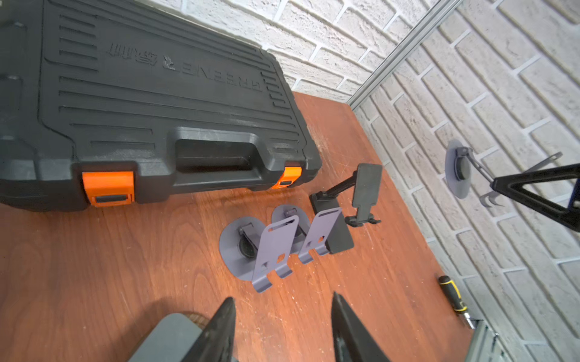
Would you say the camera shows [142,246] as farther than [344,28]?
No

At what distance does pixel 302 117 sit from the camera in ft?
1.256

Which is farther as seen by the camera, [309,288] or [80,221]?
[309,288]

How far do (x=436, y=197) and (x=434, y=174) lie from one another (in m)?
0.065

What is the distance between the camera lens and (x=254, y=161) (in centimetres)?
30.3

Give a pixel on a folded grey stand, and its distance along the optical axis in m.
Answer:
(169, 338), 0.191 m

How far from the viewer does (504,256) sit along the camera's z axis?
19.90 inches

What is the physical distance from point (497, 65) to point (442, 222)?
0.393m

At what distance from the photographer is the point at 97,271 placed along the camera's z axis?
0.673 feet

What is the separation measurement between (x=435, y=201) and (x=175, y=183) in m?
0.688

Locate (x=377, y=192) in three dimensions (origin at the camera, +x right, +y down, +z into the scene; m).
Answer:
(0.161, 0.009, 0.357)

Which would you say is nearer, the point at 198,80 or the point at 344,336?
the point at 344,336

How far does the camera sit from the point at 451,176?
280 millimetres

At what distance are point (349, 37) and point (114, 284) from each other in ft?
2.165

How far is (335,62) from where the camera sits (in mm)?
586

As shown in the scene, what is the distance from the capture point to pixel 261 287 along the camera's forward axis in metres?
0.249

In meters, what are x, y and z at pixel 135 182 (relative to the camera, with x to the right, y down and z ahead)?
(-0.150, -0.004, 0.203)

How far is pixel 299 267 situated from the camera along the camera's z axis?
0.327 meters
